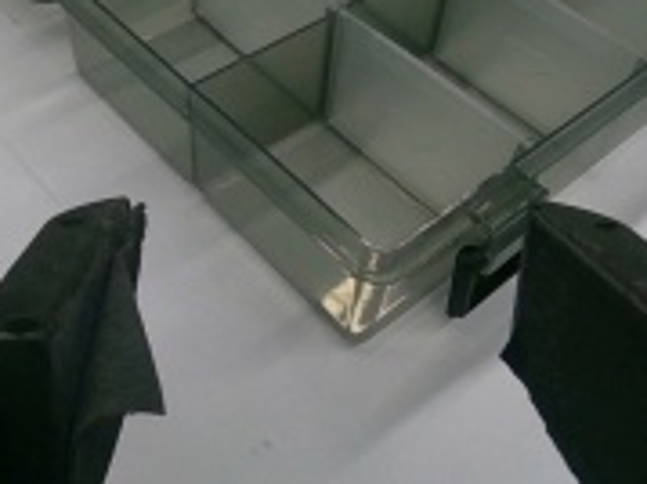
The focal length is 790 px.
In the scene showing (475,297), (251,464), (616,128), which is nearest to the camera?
(251,464)

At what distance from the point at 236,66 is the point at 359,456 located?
3.77 inches

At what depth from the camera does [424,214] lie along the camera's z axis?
0.715ft

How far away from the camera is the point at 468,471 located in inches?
7.01

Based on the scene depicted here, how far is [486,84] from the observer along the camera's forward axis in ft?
0.811

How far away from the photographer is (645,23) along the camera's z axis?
251mm

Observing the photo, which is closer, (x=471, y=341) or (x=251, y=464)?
(x=251, y=464)

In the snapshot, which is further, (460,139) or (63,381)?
(460,139)

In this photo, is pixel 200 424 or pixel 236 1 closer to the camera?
pixel 200 424

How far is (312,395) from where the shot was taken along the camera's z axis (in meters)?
0.184

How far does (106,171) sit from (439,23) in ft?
0.366

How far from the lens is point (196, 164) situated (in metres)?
0.203

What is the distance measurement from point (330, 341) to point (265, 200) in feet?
0.126

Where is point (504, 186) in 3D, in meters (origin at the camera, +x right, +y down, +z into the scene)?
(0.040, -0.013, 0.179)

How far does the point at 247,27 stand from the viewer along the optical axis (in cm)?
23.9

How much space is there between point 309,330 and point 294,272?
15 mm

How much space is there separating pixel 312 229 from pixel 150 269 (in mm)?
54

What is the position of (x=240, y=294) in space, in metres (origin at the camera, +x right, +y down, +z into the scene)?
(-0.021, 0.013, 0.198)

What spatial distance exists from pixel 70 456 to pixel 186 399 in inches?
4.18

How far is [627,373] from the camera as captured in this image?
8.1 cm

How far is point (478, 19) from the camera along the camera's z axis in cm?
23.6

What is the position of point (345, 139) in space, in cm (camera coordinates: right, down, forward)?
(0.6, -3.0, 23.1)

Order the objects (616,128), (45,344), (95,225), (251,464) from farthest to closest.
(616,128) > (251,464) > (95,225) > (45,344)
